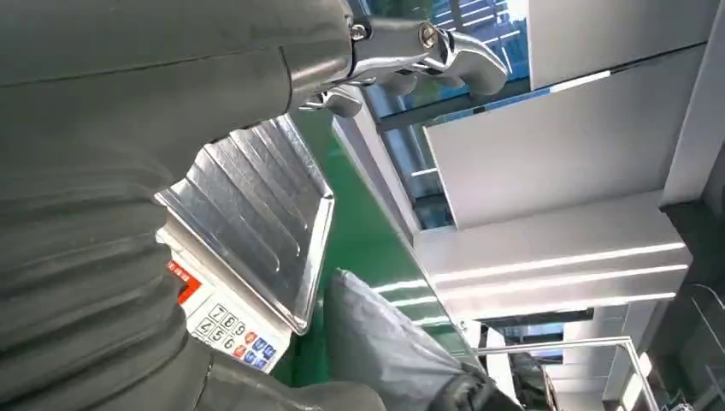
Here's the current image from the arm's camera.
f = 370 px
Query: How far from the camera would you say pixel <186, 294> is? Use cm. Just the number.
Result: 28.8
Query: How far from the camera would you say pixel <205, 257> is? Use cm. Just the number.
Result: 29.7
Query: Report the point-to-point distance between pixel <205, 257> and pixel <186, 294>. Use cm. Just the number.
Result: 3.1
